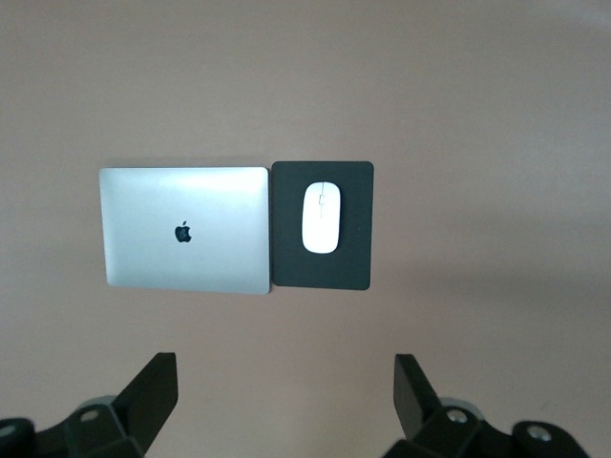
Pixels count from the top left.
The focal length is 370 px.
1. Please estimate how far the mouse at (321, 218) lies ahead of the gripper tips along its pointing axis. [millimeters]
around 436 millimeters
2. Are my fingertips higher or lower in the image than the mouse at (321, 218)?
lower
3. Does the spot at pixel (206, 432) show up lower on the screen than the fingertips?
yes
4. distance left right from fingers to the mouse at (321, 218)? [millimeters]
30 millimeters to the right
